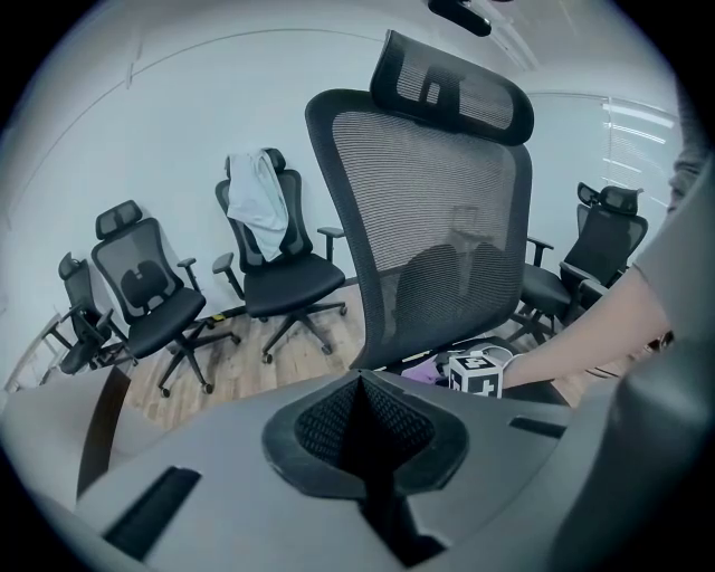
Tell me how far into the scene point x=416, y=137 sits, measured from the camera. Use centimetres. Reply in plain English.
Answer: That's 21.7cm.
How far off is point x=410, y=277 from point x=370, y=362, in centimetres? Reply in plain English.
Answer: About 17.5cm.
Does this frame include the cloth? Write 1 for yes and 0 for no.
Answer: 1
